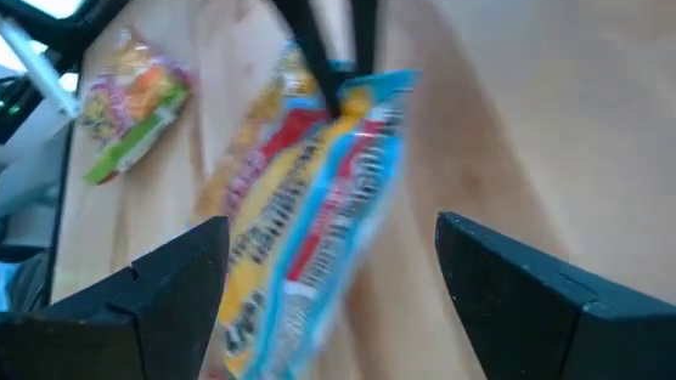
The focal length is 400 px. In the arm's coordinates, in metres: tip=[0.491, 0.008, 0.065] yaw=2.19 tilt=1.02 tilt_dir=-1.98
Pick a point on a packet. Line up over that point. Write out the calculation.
Packet: at (305, 222)
Where the gripper would land: (431, 268)
Gap right in the picture ≈ -0.022 m
Gap up in the picture ≈ 0.010 m
Picture right, in the arm's axes = (cos(yaw), sin(yaw)) = (cos(2.19), sin(2.19)) = (-0.580, 0.814)
Picture up, in the arm's axes = (-sin(yaw), cos(yaw)) = (-0.814, -0.580)
Move = gap right * picture right + gap up * picture up = -0.022 * (-0.580, 0.814) + 0.010 * (-0.814, -0.580) = (0.005, -0.024) m
Target = tip + move = (0.491, 0.008) + (0.005, -0.024) = (0.496, -0.016) m
Distance to move = sqrt(0.005^2 + (-0.024)^2) = 0.025 m
Lined up to begin with (within 0.02 m)? 0.025 >= 0.02, so no
